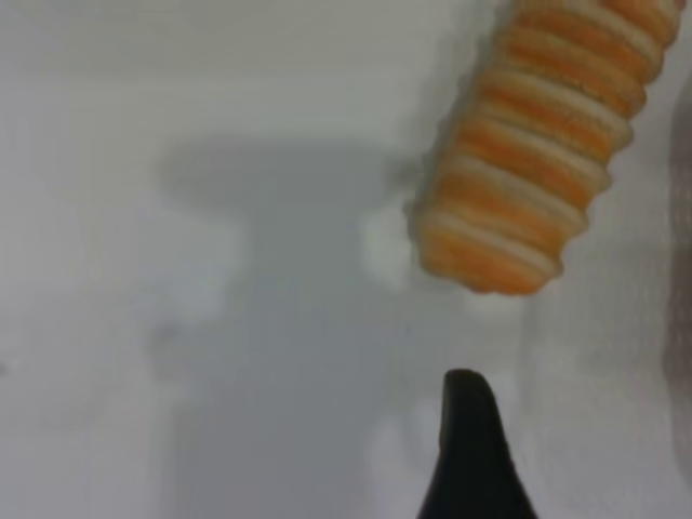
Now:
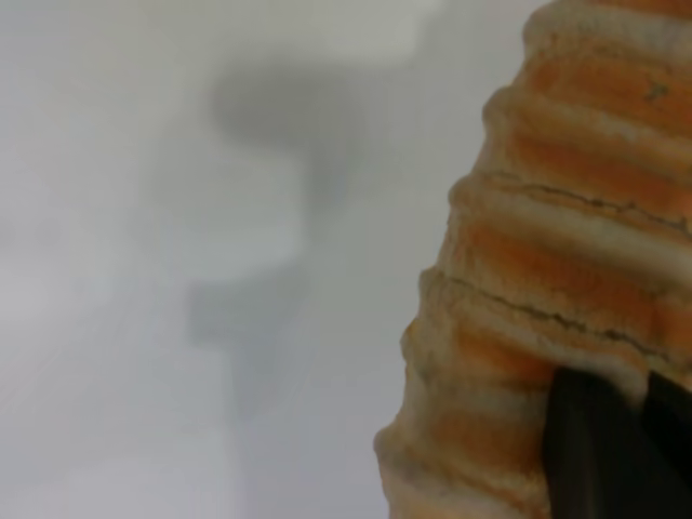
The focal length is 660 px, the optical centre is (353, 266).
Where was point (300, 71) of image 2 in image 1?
out of view
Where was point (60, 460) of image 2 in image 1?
[125, 205]
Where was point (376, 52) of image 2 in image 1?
out of view
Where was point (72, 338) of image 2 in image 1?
[162, 93]
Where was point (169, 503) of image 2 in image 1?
[219, 268]
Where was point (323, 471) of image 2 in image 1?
[367, 268]
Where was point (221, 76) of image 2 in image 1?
out of view
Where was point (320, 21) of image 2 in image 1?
out of view
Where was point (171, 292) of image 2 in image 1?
[262, 70]
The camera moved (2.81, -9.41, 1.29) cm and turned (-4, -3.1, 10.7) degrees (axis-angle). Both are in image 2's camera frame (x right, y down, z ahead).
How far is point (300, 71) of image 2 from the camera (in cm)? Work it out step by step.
In image 1: out of view, so can't triangulate
Estimated depth: about 22.1 cm
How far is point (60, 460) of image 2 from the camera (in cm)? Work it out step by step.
In image 1: (125, 205)
Lens distortion: small
Corrected for the turn = (125, 205) rotated by (4, 3.1, -10.7) degrees = (151, 200)
Parallax in y = 200 - 460 = -260 px
Pixels from centre = 200 - 266 = -66 px
Depth = (focal length * move down - pixels from centre * move ahead) / parallax = (660 * (-9.41) - (-66) * 1.29) / (-260) = (-6210.6 - (-85.14)) / (-260) = -6125.46 / (-260) = 23.6 cm
